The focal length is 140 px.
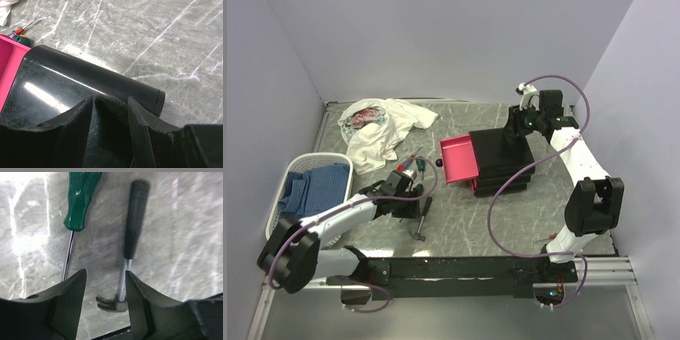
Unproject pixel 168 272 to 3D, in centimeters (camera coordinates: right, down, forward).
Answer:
(8.5, 2.3, 20.1)

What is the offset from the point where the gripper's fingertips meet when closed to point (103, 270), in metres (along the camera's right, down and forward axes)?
(-0.003, -0.001, 0.022)

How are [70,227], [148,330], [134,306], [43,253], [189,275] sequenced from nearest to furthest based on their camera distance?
[148,330], [134,306], [70,227], [43,253], [189,275]

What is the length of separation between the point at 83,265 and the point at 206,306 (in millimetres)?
140

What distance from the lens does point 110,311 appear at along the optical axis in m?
0.188

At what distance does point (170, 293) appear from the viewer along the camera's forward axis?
0.736 feet

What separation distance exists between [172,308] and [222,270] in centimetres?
25.9

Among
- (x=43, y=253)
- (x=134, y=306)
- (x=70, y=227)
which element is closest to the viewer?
(x=134, y=306)

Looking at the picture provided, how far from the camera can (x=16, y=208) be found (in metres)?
0.119

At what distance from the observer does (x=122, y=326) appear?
231mm

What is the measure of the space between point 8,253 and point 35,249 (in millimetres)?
25

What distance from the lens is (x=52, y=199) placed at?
123 millimetres

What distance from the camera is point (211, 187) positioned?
158mm

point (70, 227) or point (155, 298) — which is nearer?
point (155, 298)

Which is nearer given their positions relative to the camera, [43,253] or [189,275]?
[43,253]

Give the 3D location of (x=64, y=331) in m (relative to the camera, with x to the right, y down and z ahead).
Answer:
(-0.029, 0.046, 0.083)

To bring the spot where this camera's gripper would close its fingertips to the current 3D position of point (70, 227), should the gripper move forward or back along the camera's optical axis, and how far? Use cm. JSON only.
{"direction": "back", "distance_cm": 2.9}

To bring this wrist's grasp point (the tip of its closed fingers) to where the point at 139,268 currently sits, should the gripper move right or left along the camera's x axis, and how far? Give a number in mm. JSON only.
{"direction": "right", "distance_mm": 45}

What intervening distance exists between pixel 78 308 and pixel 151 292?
0.065m

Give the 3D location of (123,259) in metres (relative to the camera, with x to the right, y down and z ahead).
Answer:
(0.016, 0.003, 0.171)

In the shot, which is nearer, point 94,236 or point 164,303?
point 164,303

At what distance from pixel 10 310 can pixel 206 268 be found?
10.19 inches

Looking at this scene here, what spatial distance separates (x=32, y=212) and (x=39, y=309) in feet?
0.335

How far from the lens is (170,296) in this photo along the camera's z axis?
228 millimetres

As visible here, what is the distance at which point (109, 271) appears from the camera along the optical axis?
0.174 meters

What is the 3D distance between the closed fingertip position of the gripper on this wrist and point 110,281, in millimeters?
36

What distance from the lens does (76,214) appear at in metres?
0.116
